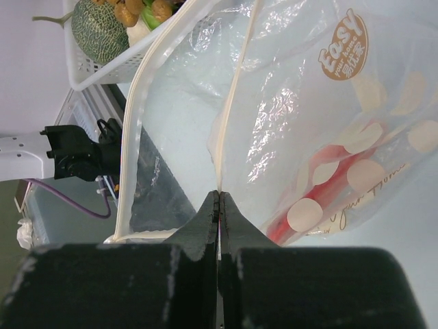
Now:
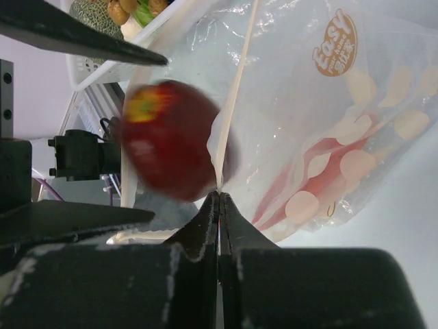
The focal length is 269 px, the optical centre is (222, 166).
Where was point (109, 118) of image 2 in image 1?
[106, 119]
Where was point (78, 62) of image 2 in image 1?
[78, 62]
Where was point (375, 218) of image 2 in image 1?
[377, 225]
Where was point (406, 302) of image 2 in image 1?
on the gripper
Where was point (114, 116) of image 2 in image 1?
[112, 117]
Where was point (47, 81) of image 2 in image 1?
[42, 80]
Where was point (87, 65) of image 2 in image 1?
[87, 65]
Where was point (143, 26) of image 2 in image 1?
[151, 29]
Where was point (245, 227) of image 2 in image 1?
on the gripper
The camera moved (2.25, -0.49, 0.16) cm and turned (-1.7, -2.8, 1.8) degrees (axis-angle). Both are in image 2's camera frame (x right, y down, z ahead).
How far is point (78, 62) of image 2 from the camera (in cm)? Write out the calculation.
In image 1: (78, 62)
Lens distortion: small
Without the rotation = (78, 62) rotated by (1.7, 2.8, -1.8) degrees = (90, 60)
Parallax in x = 90 - 78 = 12 px
Pixels from centre = 90 - 222 = -132 px
Depth = (focal length × move right - pixels from centre × move ahead) / parallax = (269 × 2.25 - (-132) × 0.16) / 12 = (605.25 - (-21.12)) / 12 = 626.37 / 12 = 52.2 cm
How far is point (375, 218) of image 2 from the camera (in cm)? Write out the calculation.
In image 1: (377, 225)
Lens distortion: small
Without the rotation = (377, 225) rotated by (1.7, 2.8, -1.8) degrees = (396, 213)
Parallax in x = 396 - 375 = 21 px
Pixels from centre = 396 - 222 = 174 px
Depth = (focal length × move right - pixels from centre × move ahead) / parallax = (269 × 2.25 - 174 × 0.16) / 21 = (605.25 - 27.84) / 21 = 577.41 / 21 = 27.5 cm
